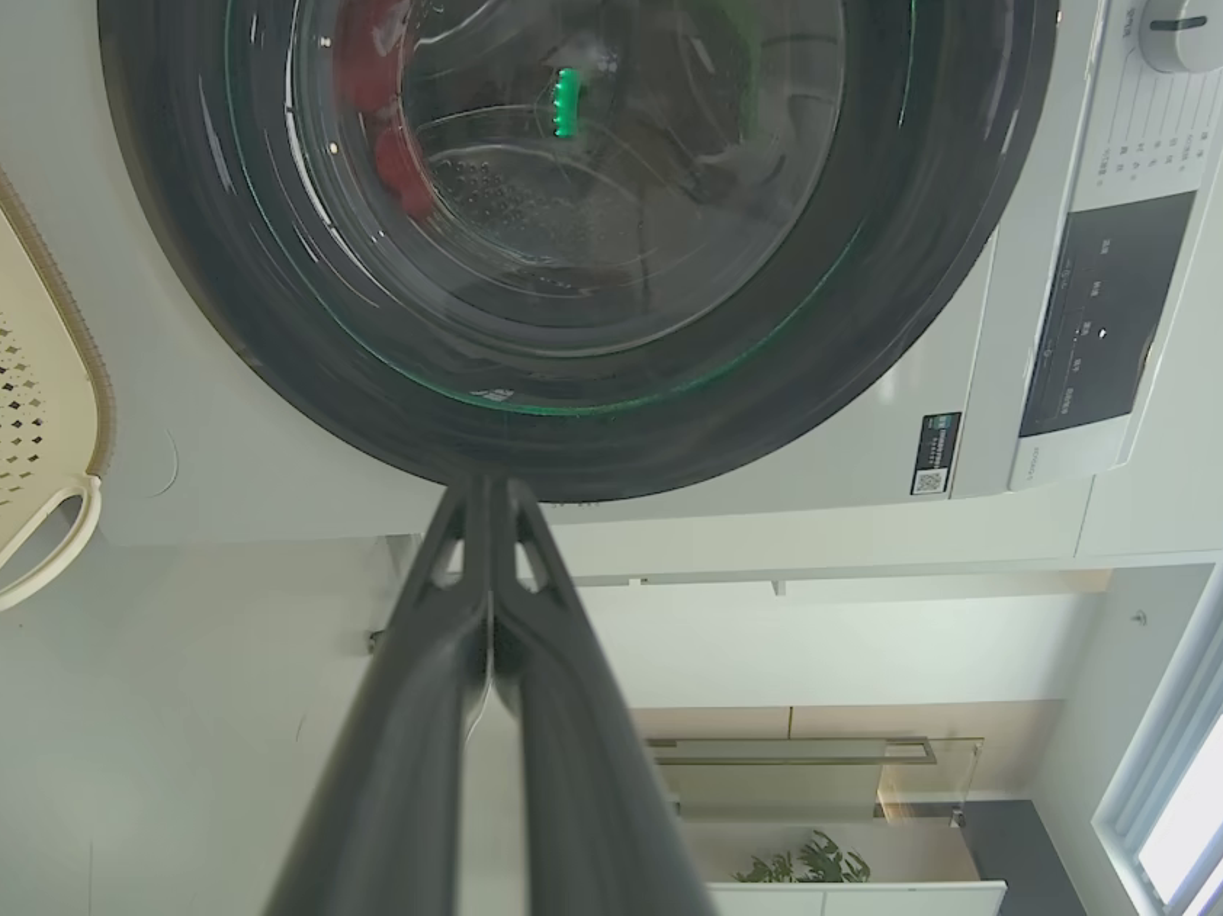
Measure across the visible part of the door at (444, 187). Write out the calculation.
Real size ≈ 45.9 cm
Endpoints: (137, 187), (1014, 187)
Size in pixels = 1014 − 137 = 877 px
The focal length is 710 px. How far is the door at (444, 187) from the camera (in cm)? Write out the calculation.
Depth = focal length × real size ÷ size in pixels = 710 × 45.9 ÷ 877 = 37.2 cm
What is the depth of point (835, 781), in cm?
407.9
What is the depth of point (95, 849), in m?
0.58
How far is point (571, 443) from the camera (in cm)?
45.5
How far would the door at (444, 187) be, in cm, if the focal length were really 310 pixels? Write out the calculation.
Depth = focal length × real size ÷ size in pixels = 310 × 45.9 ÷ 877 = 16.2 cm
